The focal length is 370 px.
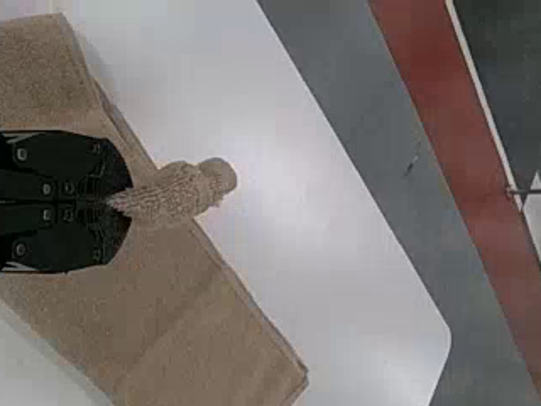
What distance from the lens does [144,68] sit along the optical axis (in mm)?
351

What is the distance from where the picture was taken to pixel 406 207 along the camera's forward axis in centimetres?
213.4

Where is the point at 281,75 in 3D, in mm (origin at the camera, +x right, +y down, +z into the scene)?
(13, -162, 464)

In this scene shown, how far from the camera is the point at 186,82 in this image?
1.244 ft

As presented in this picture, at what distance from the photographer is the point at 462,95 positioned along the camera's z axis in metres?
2.613

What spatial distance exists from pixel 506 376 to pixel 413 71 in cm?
261.0

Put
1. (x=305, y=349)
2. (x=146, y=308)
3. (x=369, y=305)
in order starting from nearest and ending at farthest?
(x=146, y=308) < (x=305, y=349) < (x=369, y=305)

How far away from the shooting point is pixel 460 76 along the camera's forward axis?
260.6cm

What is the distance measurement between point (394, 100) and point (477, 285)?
1.559 m

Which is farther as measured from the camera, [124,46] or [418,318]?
[418,318]

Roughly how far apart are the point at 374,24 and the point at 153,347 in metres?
2.085

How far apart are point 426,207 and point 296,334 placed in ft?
6.677

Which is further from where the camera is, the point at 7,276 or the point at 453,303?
the point at 453,303

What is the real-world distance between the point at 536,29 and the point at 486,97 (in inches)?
60.06

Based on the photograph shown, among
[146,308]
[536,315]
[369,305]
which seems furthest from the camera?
[536,315]

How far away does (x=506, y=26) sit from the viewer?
3167 millimetres

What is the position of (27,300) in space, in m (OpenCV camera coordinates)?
(-0.192, 0.077, 0.280)

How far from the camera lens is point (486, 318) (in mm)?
2813

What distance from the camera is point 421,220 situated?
7.341 feet

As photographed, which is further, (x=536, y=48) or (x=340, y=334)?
(x=536, y=48)

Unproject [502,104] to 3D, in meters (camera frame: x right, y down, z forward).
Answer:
(1.907, -0.814, 3.062)

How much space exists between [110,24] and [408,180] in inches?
80.57

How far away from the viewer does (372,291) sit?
0.570 meters
